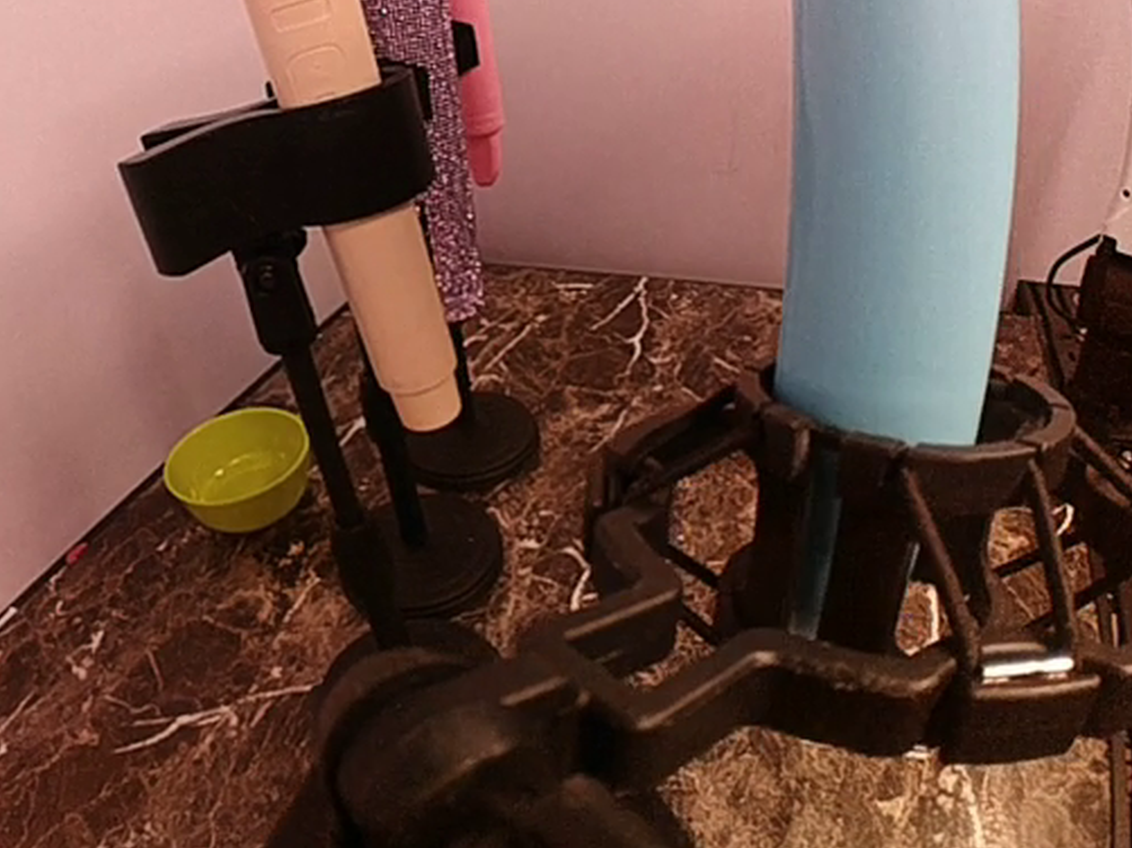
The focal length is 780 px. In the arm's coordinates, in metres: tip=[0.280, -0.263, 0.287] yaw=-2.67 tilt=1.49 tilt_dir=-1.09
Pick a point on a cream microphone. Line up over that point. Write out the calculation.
Cream microphone: at (307, 55)
Going straight down, the gripper lands: below the picture
Gap right in the picture ≈ -0.038 m
Gap up in the picture ≈ 0.177 m
Picture right, in the arm's axes = (cos(yaw), sin(yaw)) = (cos(-2.67), sin(-2.67)) = (-0.891, -0.454)
Picture up, in the arm's axes = (-sin(yaw), cos(yaw)) = (0.454, -0.891)
Move = gap right · picture right + gap up · picture up = -0.038 · (-0.891, -0.454) + 0.177 · (0.454, -0.891) = (0.114, -0.140) m
New position = tip + move = (0.280, -0.263) + (0.114, -0.140) = (0.394, -0.403) m
Length of the move = √(0.114² + (-0.140)²) = 0.181 m
Already lined up (within 0.02 m)? 0.181 ≥ 0.02, so no
